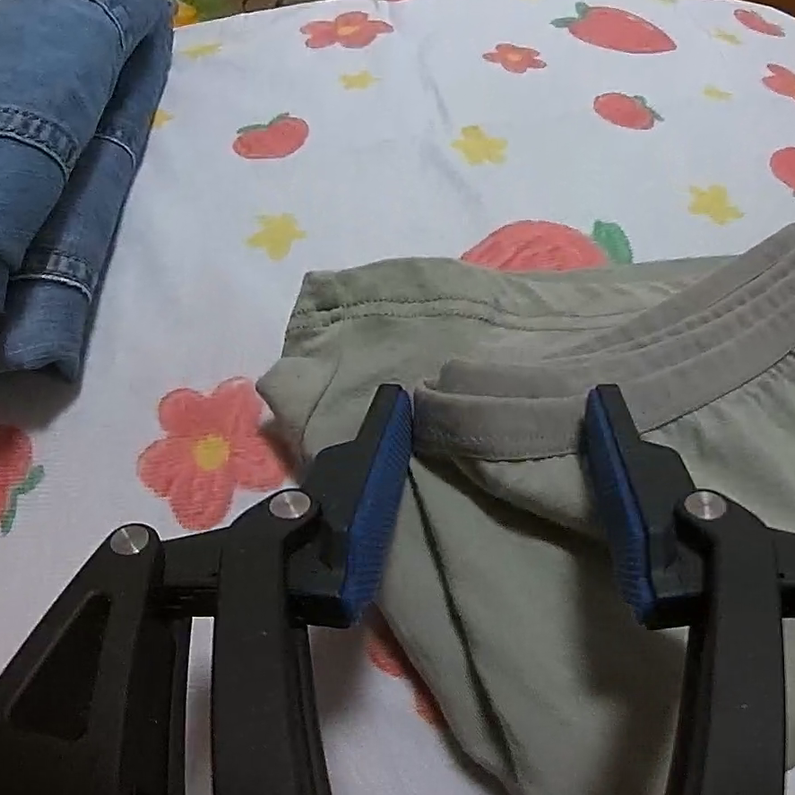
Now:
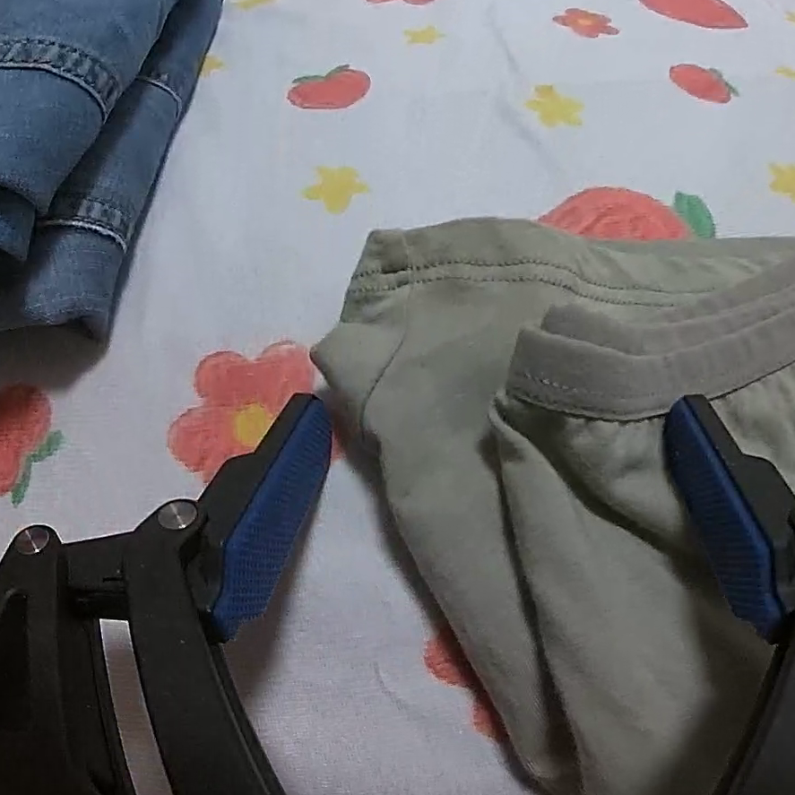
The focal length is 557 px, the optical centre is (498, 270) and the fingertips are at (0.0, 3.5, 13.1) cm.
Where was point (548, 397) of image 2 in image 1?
[467, 423]
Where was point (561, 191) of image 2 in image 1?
[484, 227]
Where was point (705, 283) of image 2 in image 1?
[620, 306]
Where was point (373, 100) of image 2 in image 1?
[311, 147]
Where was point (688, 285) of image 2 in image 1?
[603, 309]
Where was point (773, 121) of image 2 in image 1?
[696, 143]
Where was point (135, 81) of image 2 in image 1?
[92, 139]
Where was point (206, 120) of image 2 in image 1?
[159, 172]
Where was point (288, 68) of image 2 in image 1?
[233, 118]
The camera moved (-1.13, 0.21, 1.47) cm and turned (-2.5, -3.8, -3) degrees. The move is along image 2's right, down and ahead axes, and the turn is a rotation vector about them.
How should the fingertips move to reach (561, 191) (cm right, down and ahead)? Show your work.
Match in image 1: (484, 227)
Lens distortion: small
With the camera's turn undone = (484, 227) rotated by (2.5, 3.8, 3) degrees = (524, 203)
Disparity in x = 524 - 561 = -37 px
Pixels from centre = 524 - 498 = 26 px
Depth = (focal length * move right - pixels from centre * move ahead) / disparity = (557 * (-1.13) - 26 * 1.47) / (-37) = (-629.41 - 38.22) / (-37) = -667.63 / (-37) = 18.0 cm
Right of the camera = (x - centre x) * depth / focal length = (561 - 498) * 18.0 / 557 = 2.0 cm
Down from the camera = (y - centre y) * depth / focal length = (191 - 270) * 18.0 / 557 = -2.6 cm
Offset = (right, down, depth) - fingertips = (2.0, -2.6, 18.0) - (0.0, 3.5, 13.1) = (2.0, -6.1, 4.9) cm
Between the fingers? no
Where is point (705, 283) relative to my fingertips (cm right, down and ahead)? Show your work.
Match in image 1: (620, 306)
Lens distortion: too large to triangulate
Depth ~ 14.9 cm
Right of the camera ~ 5.8 cm
Down from the camera ~ 0.4 cm
Offset = (right, down, depth) - fingertips = (5.8, 0.4, 14.9) - (0.0, 3.5, 13.1) = (5.8, -3.1, 1.8) cm
Between the fingers? no
